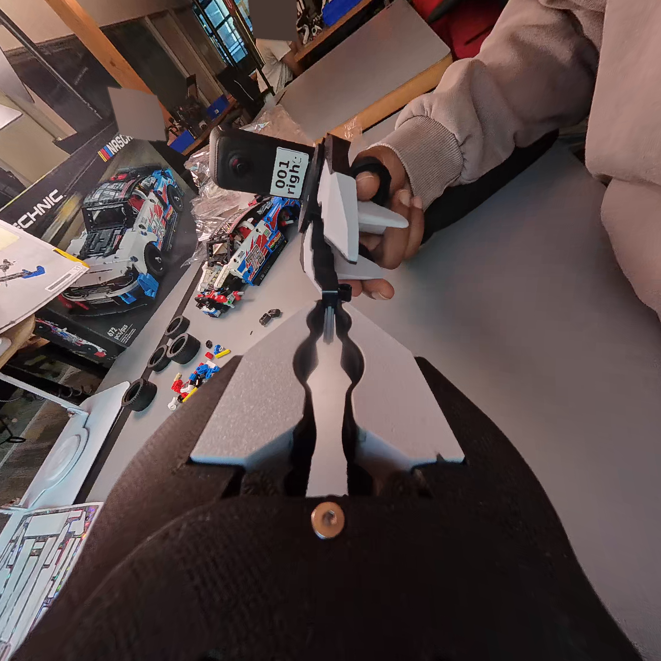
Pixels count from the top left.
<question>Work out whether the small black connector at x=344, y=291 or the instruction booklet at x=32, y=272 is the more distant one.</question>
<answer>The instruction booklet is more distant.</answer>
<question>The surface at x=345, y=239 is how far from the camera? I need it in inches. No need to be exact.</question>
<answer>6 in from the camera.</answer>
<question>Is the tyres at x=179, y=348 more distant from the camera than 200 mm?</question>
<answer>Yes.</answer>
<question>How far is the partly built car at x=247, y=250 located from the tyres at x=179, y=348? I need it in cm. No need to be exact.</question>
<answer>Approximately 18 cm.</answer>
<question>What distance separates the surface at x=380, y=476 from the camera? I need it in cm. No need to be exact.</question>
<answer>Depth: 7 cm.</answer>
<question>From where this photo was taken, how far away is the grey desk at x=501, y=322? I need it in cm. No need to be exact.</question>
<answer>That's 20 cm.</answer>
